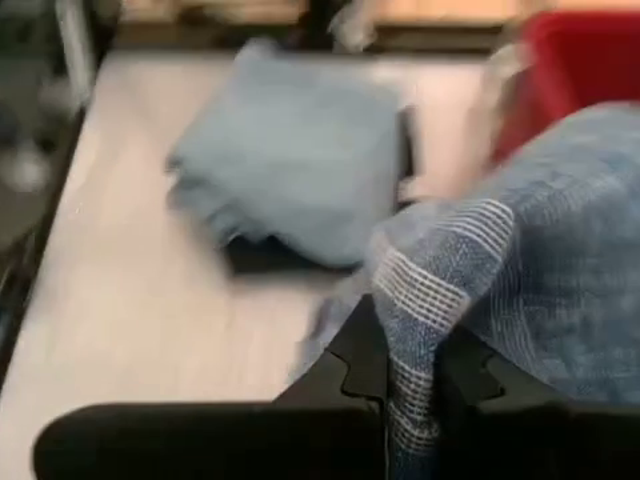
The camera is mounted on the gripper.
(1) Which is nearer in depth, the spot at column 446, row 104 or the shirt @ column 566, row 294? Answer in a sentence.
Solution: The shirt @ column 566, row 294 is closest.
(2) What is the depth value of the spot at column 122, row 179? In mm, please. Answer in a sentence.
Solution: The camera is 648 millimetres from the spot at column 122, row 179.
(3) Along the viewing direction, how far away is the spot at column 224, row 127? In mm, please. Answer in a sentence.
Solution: The depth is 581 millimetres.
